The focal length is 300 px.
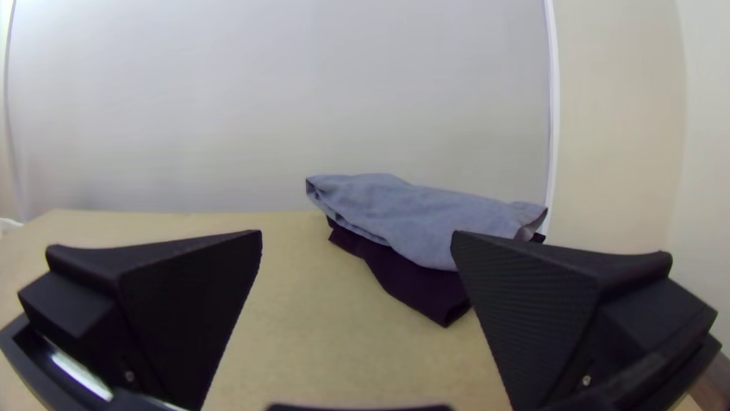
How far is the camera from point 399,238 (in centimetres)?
32.8

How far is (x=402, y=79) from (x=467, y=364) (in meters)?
0.547

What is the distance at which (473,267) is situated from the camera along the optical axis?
93 mm

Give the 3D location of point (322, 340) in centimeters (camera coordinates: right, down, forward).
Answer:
(-3.8, 12.8, 25.5)

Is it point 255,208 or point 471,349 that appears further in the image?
point 255,208

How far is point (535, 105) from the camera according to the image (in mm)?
624

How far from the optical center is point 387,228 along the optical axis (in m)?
0.347

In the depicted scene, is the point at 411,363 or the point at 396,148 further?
the point at 396,148

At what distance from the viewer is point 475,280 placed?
0.091 metres

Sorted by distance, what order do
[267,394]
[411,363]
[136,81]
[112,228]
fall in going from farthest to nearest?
[136,81]
[112,228]
[411,363]
[267,394]

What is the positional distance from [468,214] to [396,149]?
1.142ft

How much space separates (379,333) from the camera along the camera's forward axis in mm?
262

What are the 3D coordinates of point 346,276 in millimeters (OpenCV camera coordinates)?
(-23, 87, 357)

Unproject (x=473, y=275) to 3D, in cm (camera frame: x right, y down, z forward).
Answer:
(3.6, 2.4, 9.2)

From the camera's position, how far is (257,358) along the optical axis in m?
0.229

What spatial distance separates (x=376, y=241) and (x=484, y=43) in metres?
0.531

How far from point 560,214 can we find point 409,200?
555 millimetres

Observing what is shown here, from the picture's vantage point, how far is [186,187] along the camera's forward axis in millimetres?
625

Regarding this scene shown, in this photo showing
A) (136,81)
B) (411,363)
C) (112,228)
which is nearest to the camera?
(411,363)

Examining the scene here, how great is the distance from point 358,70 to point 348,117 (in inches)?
4.08

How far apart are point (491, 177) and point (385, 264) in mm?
461

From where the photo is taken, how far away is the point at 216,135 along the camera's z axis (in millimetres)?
594

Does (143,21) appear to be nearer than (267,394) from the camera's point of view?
No
